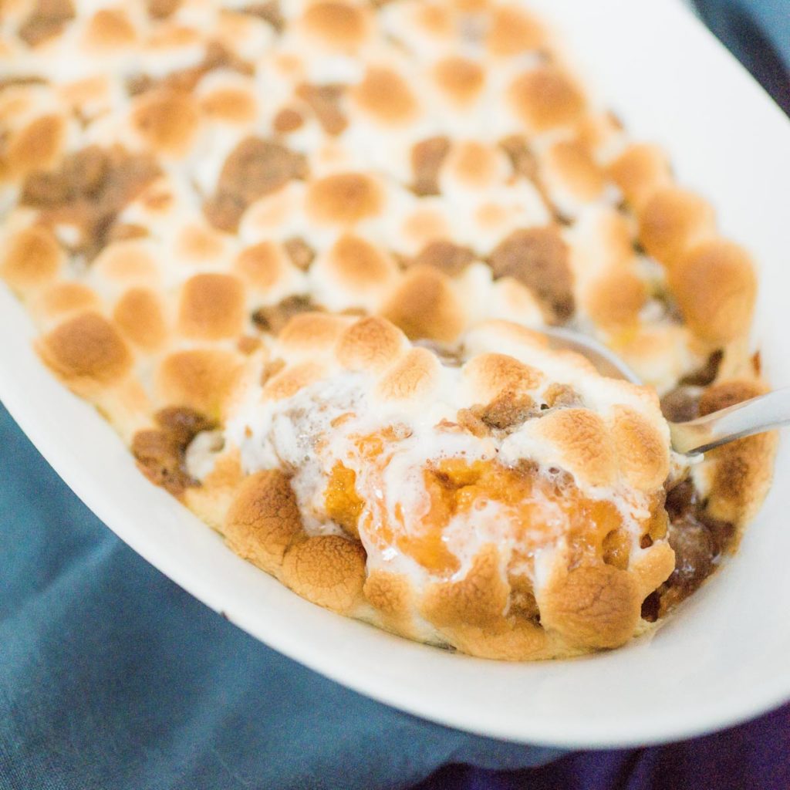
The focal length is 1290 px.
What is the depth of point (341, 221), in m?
0.277
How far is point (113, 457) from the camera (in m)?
0.243
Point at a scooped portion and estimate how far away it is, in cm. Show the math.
Pixel: (454, 487)
Edges: (228, 423), (670, 550)
Size in pixels = √((670 - 228)² + (550 - 423)²) = 460 px
Actual size ≈ 8.1 cm
Distance = focal length × actual size / size in pixels = 1290 × 8.1 / 460 = 22.7 cm
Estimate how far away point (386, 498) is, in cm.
22.4
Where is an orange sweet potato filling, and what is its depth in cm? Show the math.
Pixel: (471, 493)
Edges: (325, 493), (663, 528)
Size in pixels = √((663 - 325)² + (528 - 493)²) = 340 px
Actual size ≈ 5.9 cm
Distance = focal length × actual size / size in pixels = 1290 × 5.9 / 340 = 22.4 cm
